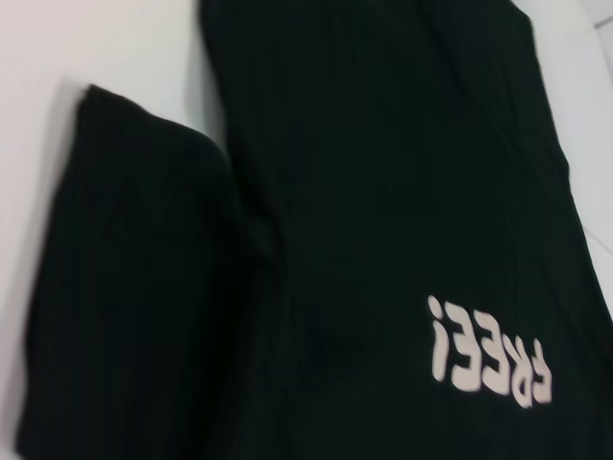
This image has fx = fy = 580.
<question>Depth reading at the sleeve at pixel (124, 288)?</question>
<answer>20.8 centimeters</answer>
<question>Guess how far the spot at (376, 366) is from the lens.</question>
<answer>29.2 centimeters</answer>
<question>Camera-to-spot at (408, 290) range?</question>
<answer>33.9 centimeters</answer>
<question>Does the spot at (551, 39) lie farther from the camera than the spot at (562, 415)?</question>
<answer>yes</answer>
